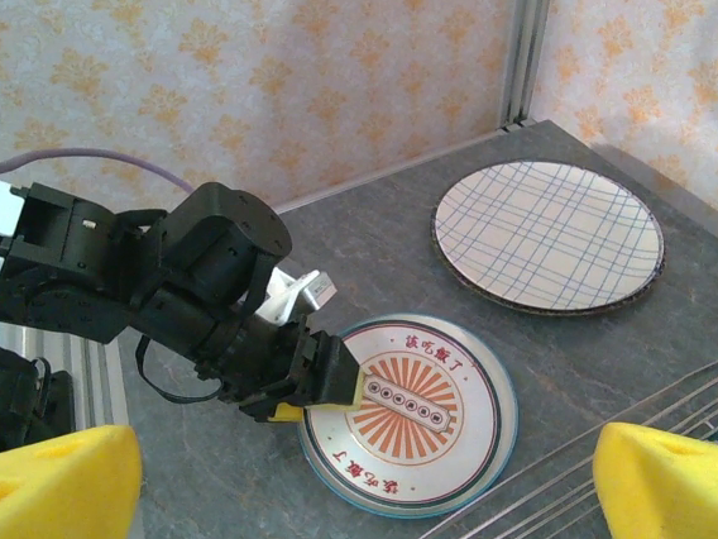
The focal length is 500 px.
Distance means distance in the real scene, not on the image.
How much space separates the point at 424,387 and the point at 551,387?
127 mm

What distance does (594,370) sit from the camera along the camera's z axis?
0.491 meters

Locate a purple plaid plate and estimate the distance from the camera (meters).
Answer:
(547, 233), 0.588 meters

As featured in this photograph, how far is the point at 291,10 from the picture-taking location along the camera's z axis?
600 mm

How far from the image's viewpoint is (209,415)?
1.629 ft

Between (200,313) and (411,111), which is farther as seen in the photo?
(411,111)

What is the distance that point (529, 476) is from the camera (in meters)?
0.429

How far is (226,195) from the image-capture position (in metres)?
0.312

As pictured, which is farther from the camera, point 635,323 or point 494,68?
point 494,68

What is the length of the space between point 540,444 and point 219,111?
545 mm

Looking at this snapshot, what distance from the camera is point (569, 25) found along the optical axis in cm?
69.0

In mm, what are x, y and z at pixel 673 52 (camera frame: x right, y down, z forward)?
(369, -254, 565)

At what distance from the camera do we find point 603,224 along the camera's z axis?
1.929ft

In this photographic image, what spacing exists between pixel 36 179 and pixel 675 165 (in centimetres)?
80.3

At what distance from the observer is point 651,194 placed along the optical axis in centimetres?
65.2

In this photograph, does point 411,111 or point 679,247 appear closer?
point 679,247

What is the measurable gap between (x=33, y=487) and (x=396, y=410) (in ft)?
1.370

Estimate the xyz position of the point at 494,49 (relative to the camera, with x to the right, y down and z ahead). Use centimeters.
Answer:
(21.2, -34.3, 76.0)
